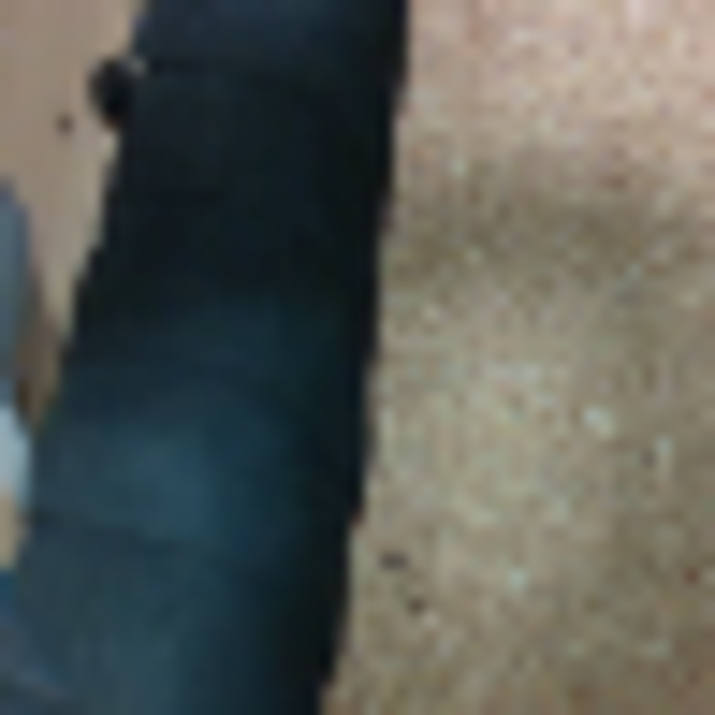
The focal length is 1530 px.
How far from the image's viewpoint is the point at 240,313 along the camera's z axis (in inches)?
5.70

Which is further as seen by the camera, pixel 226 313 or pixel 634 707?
pixel 634 707

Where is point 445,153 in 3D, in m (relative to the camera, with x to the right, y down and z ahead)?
(0.020, -0.047, 0.354)

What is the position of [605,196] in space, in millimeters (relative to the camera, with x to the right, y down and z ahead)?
(54, -35, 335)

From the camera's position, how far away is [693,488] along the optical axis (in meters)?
0.292

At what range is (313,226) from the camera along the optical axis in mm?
153

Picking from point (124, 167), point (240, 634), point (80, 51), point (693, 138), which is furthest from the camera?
point (693, 138)

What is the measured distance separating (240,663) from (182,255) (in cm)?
4.1

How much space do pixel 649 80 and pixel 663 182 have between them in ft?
0.096

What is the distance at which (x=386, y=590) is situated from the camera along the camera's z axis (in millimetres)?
301

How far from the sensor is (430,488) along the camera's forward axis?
1.016ft

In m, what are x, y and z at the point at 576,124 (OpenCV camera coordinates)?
(0.050, -0.053, 0.348)

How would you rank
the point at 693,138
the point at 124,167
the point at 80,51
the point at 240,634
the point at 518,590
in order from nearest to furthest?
1. the point at 240,634
2. the point at 124,167
3. the point at 80,51
4. the point at 518,590
5. the point at 693,138

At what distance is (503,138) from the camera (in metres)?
0.352

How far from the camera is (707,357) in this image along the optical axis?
0.306 metres

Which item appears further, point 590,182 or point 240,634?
point 590,182

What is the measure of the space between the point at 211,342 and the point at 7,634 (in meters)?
0.032

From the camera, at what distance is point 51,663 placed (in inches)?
5.11

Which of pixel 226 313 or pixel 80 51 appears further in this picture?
pixel 80 51

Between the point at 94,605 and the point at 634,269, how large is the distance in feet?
0.695

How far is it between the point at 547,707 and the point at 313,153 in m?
0.153

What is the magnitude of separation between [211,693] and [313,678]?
0.037ft

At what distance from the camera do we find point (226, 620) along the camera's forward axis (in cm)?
13.0
